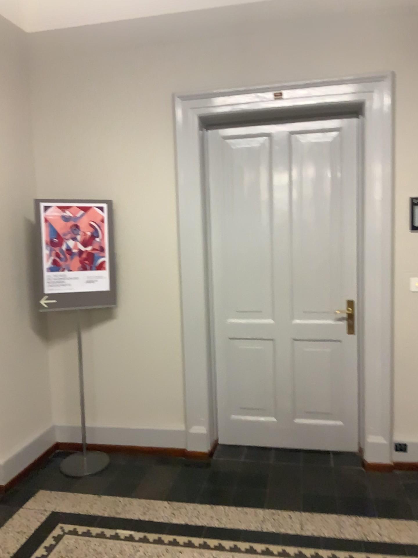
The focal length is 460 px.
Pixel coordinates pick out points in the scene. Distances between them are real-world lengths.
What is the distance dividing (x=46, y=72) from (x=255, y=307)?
87.7 inches

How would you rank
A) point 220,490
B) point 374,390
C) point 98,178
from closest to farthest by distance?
point 220,490, point 374,390, point 98,178

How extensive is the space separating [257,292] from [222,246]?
409mm

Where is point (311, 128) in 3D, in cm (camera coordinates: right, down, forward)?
(69, -97, 312)

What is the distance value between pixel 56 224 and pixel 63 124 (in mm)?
767

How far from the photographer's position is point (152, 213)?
3.22 metres

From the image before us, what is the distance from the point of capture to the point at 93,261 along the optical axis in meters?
3.15

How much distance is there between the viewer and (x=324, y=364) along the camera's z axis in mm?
3254

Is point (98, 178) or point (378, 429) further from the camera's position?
point (98, 178)

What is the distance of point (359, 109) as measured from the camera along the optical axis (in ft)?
9.45

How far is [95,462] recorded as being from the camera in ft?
10.4

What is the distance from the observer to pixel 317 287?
321 cm

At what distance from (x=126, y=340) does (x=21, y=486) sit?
3.66 feet

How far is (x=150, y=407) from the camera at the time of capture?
3.35 meters

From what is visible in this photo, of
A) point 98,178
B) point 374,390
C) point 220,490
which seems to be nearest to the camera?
point 220,490

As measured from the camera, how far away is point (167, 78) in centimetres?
312

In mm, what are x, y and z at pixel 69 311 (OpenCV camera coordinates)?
(-1011, 283, 3395)

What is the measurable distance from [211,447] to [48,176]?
89.1 inches

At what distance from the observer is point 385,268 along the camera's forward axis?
2.89 meters

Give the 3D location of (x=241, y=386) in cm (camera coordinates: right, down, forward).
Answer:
(24, 82, 339)

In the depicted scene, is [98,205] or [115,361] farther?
[115,361]

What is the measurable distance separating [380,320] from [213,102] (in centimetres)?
176
